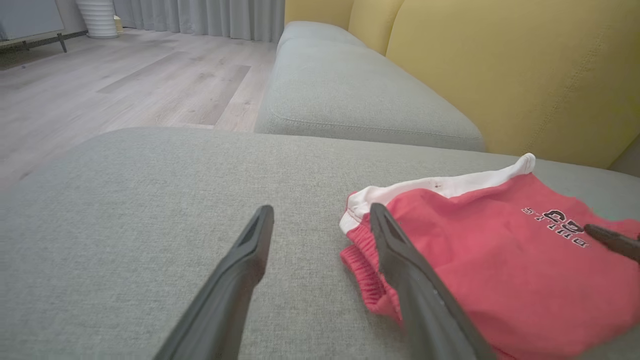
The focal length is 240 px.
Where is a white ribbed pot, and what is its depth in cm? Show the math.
Pixel: (92, 15)
Opposite edges: (84, 20), (113, 16)
Size in the image = √((113 − 84)² + (20 − 16)²) = 29 px
Physical size ≈ 27.2 cm
Distance = focal length × physical size ÷ size in the image = 240 × 27.2 ÷ 29 = 225.1 cm
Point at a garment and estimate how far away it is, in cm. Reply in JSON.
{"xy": [454, 210], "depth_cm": 22.0}
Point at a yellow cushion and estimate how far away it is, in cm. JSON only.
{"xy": [530, 63], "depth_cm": 53.3}
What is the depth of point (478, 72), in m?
0.687
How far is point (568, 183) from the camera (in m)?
0.343
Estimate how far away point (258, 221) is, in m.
0.093
